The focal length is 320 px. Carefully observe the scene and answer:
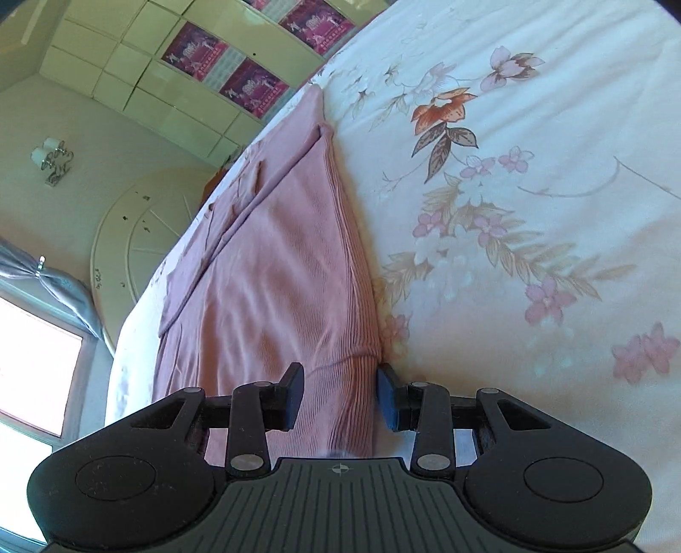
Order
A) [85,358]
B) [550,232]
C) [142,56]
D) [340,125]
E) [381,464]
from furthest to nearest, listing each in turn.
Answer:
[142,56]
[85,358]
[340,125]
[550,232]
[381,464]

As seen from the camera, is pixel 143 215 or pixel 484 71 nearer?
pixel 484 71

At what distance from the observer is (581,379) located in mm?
79

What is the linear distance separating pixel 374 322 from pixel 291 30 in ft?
8.472

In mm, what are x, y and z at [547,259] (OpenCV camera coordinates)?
(78, -13, 101)

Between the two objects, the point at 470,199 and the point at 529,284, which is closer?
the point at 529,284

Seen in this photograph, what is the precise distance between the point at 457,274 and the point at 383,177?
0.361 ft

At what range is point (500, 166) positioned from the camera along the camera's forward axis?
0.436 ft

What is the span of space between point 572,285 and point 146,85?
2.889 metres

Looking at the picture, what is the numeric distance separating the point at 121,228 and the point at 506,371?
1.886 meters

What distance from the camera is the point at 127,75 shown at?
64.54 inches

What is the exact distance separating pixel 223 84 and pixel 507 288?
2.692 meters

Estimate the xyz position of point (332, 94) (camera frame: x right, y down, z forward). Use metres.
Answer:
(-0.013, -0.295, 0.404)

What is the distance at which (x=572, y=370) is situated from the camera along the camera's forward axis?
0.082m

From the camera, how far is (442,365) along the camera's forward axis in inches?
4.94

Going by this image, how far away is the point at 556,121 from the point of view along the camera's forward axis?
0.112 m

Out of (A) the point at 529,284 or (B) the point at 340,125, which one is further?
(B) the point at 340,125

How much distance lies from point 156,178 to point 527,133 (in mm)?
2303

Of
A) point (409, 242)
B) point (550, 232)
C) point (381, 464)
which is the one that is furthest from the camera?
point (409, 242)

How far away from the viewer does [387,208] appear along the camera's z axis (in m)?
0.191

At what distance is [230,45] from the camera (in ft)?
5.739

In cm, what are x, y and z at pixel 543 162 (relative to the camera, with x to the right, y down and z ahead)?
(9.2, -6.0, 11.4)

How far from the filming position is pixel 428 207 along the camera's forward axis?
0.531 feet
